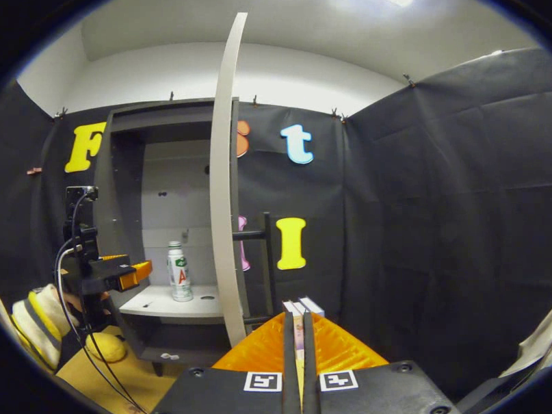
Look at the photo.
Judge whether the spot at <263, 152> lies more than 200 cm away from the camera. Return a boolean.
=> False
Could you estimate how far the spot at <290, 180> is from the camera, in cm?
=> 113.1
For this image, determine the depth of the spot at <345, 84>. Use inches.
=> 61.1
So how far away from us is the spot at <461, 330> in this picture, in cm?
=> 45.4
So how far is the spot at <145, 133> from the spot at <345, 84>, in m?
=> 1.667
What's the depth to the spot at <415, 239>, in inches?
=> 29.8
